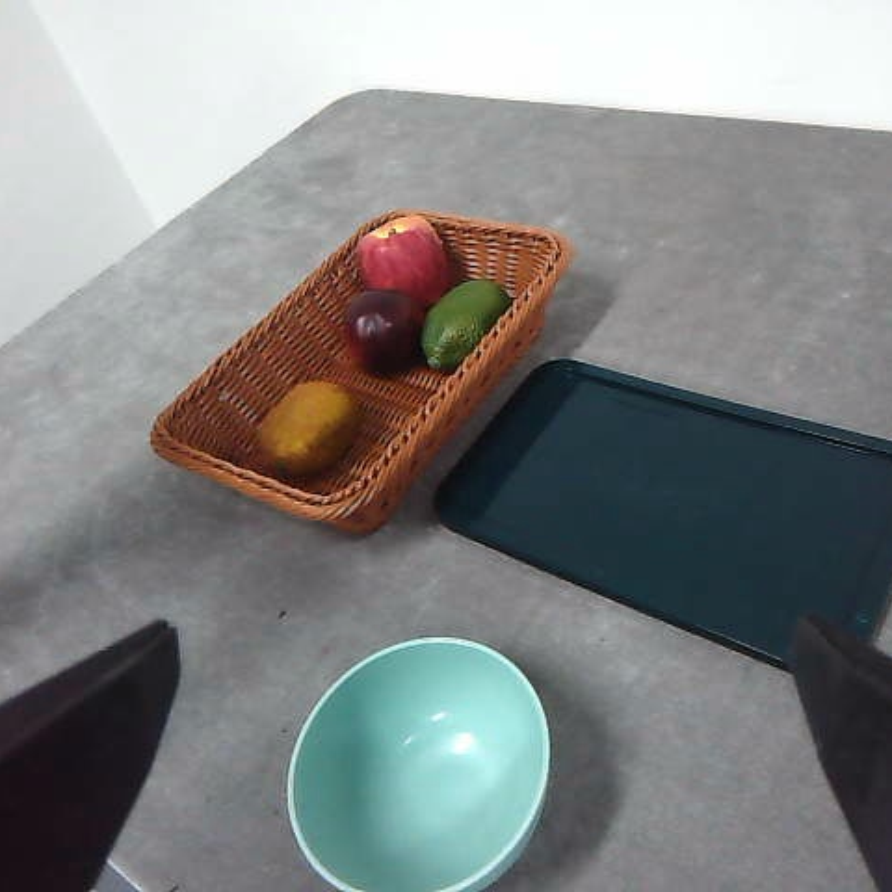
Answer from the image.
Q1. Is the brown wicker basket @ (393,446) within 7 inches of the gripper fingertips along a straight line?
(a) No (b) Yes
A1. a

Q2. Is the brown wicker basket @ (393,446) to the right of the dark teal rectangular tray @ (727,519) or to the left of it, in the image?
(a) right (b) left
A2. b

